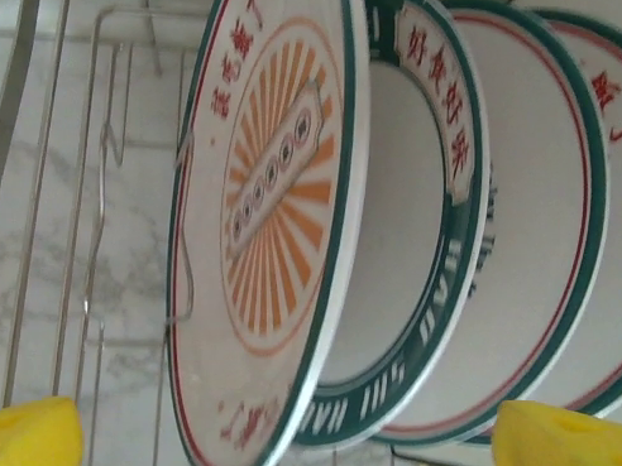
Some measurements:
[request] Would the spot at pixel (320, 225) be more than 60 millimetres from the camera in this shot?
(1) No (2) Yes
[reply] 2
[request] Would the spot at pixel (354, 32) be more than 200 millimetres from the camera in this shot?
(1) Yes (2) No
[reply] 2
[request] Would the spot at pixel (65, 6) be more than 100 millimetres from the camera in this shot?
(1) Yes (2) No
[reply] 1
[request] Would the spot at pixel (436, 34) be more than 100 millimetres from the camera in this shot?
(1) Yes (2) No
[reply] 1
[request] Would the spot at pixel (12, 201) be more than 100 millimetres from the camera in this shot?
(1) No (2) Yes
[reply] 2
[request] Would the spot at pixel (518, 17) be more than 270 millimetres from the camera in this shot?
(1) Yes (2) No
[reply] 2
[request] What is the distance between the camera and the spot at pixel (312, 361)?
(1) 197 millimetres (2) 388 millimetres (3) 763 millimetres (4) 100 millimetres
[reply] 4
